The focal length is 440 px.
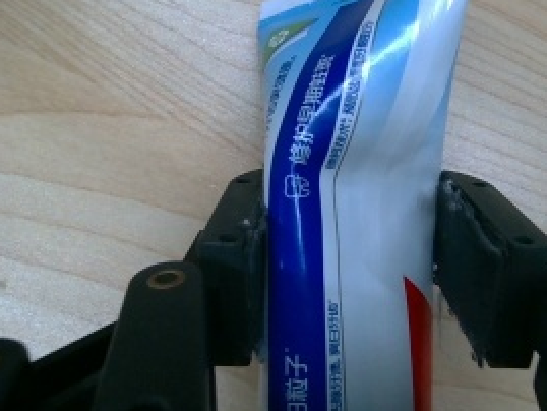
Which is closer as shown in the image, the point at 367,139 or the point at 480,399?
the point at 367,139

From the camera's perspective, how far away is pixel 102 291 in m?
0.12

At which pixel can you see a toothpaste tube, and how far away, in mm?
[352,180], 79 mm

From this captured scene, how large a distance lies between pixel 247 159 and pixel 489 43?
79 mm

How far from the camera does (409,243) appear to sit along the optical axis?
3.21 inches

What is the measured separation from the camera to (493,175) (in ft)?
0.39

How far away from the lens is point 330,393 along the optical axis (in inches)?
3.06

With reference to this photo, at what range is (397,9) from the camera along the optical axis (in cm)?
7.7

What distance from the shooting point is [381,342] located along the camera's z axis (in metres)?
0.08

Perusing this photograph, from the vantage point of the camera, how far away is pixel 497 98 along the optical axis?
0.12m

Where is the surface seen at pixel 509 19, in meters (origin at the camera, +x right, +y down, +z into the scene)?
(0.070, -0.056, 0.123)

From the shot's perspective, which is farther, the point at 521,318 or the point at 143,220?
the point at 143,220

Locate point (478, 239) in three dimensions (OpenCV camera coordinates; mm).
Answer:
(36, 6, 74)

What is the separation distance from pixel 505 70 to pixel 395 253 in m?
0.08

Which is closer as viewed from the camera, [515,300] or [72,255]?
[515,300]

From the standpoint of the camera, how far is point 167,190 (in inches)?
4.66

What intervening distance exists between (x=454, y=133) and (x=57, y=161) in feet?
0.35
